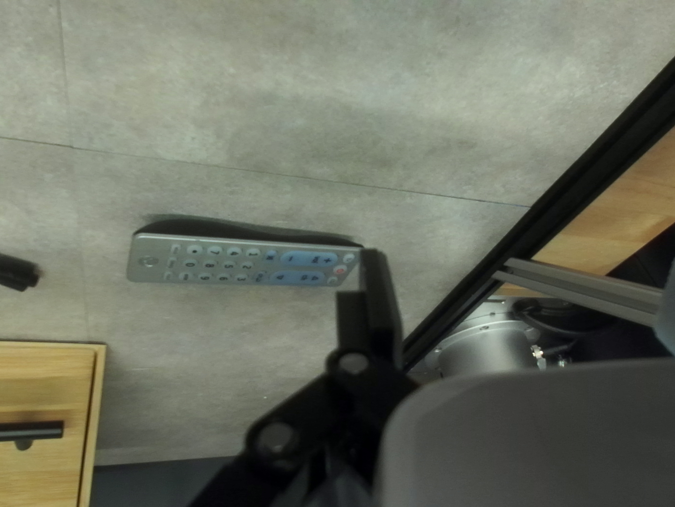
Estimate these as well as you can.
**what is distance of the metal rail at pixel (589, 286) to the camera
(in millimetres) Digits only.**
319

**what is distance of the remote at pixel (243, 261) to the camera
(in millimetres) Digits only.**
325

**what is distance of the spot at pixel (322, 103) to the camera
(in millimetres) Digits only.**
264

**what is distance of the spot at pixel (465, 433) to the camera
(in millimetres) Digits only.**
75

